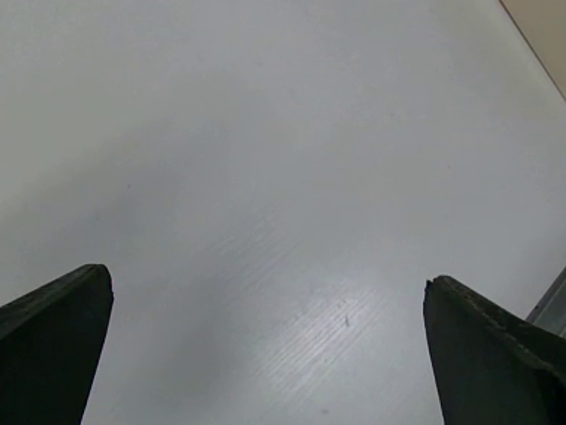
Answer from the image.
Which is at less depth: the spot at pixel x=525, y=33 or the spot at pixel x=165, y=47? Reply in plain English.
The spot at pixel x=165, y=47 is closest.

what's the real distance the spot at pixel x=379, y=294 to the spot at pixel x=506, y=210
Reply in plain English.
Somewhere around 0.143 m.

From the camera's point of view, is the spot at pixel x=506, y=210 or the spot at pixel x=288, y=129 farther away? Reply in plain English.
The spot at pixel x=506, y=210, I'd say.

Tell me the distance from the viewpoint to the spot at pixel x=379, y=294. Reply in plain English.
Somewhere near 0.389 m.

